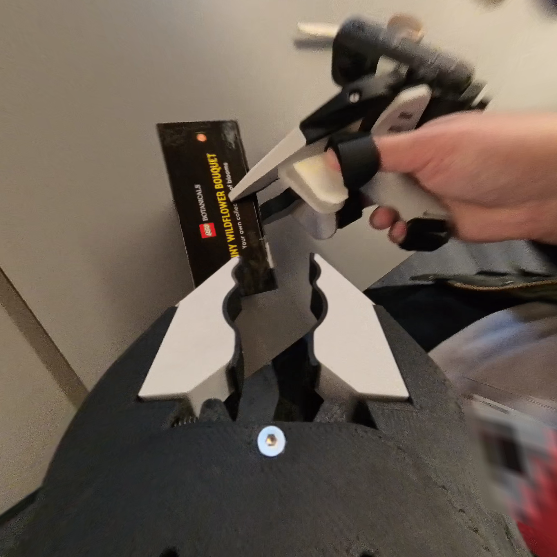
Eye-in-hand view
From the viewpoint of this photo, the spot at (384, 354) is 73 mm away.
From the lens, the spot at (196, 412) is about 66 mm away.
The spot at (154, 212) has a depth from the camera of 265 mm.
